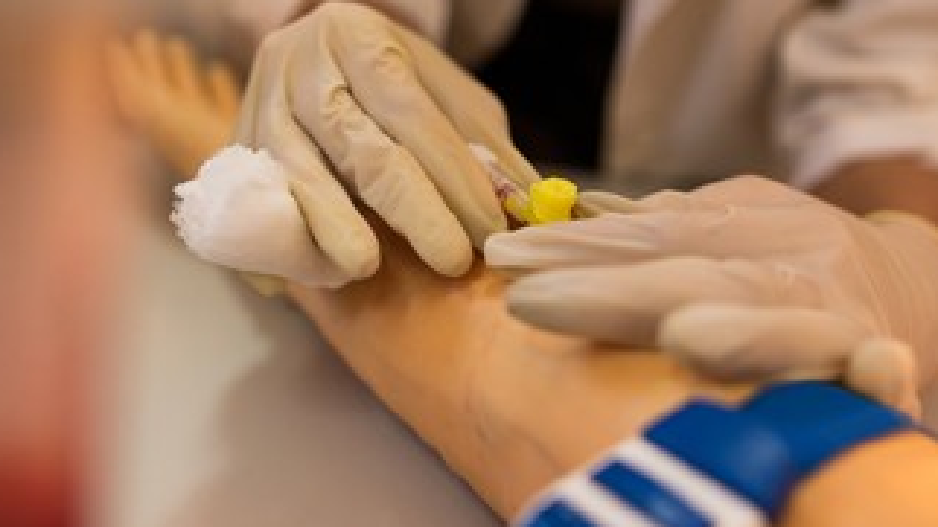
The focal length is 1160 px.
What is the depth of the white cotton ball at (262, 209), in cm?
40.4
